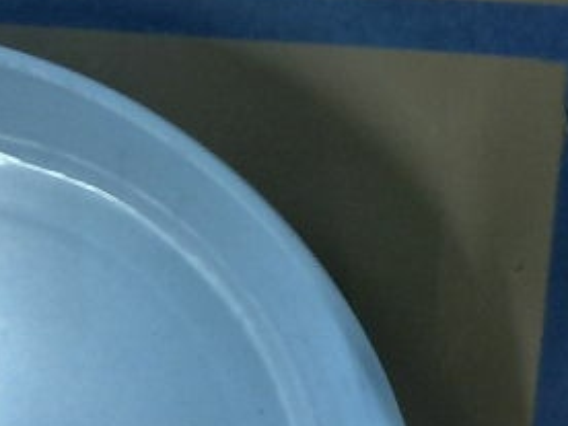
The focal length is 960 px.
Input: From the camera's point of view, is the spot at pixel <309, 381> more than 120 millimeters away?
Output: Yes
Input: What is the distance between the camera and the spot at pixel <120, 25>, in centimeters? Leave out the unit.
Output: 18.5
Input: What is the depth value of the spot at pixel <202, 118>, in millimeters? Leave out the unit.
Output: 186
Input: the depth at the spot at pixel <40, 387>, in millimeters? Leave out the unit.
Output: 207
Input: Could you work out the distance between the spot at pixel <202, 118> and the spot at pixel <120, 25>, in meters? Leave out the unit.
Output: 0.024
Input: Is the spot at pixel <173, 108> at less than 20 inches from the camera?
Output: Yes
